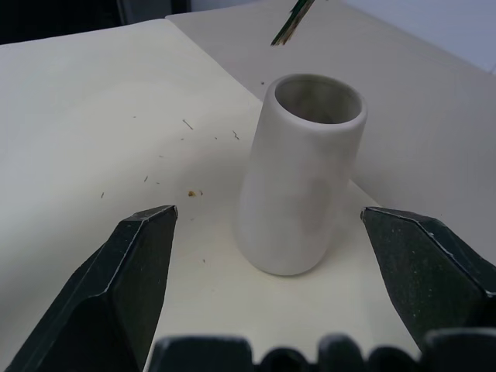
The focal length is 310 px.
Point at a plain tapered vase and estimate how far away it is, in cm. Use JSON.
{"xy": [307, 98], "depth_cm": 20.0}
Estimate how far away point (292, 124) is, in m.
0.164
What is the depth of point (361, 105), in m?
0.178
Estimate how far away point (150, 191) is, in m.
0.304
